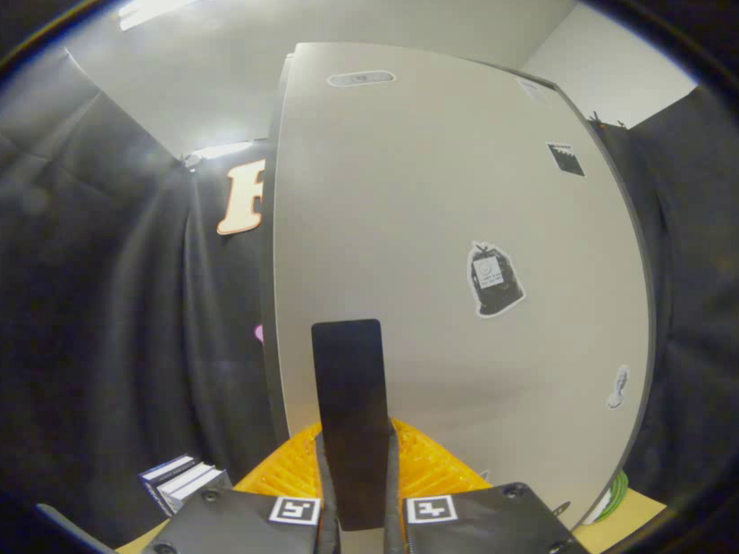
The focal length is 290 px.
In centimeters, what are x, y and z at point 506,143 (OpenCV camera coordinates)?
(11.0, -12.7, 19.6)

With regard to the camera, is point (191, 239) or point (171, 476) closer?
point (171, 476)

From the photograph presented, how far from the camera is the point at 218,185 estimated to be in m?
0.870

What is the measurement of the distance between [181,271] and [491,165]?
0.903 metres

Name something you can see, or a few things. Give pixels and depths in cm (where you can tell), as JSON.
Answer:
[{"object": "white shoe cabinet door", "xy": [449, 191], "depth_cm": 18.3}, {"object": "flat black door handle", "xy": [348, 379]}]

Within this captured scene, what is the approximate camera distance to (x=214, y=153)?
3.077 ft

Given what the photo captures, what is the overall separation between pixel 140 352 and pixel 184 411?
0.237 meters

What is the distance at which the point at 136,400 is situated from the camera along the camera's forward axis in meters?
0.480

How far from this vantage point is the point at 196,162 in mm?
929

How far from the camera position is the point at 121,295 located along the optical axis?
0.536m

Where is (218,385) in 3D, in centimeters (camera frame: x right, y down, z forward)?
(-43.0, 34.4, 69.7)

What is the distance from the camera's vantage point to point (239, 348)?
731 millimetres

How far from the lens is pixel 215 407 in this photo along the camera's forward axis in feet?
2.215

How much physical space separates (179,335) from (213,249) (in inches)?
12.36

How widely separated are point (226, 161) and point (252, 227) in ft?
1.283

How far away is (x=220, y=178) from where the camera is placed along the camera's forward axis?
880 millimetres

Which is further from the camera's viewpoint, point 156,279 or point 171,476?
point 156,279

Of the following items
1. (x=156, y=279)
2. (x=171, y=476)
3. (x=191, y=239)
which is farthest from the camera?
(x=191, y=239)
